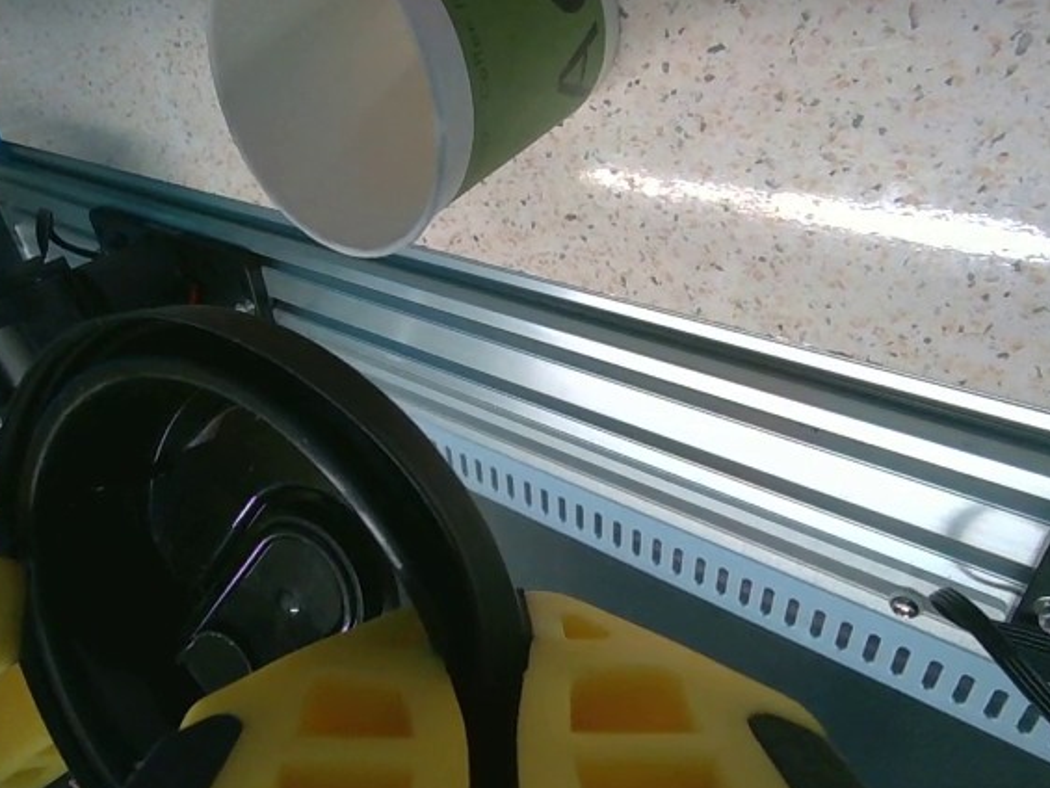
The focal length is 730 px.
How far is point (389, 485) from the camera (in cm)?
7.1
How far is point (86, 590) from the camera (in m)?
0.12
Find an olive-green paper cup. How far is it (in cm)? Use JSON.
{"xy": [393, 56], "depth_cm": 25.1}
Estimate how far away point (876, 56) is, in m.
0.20
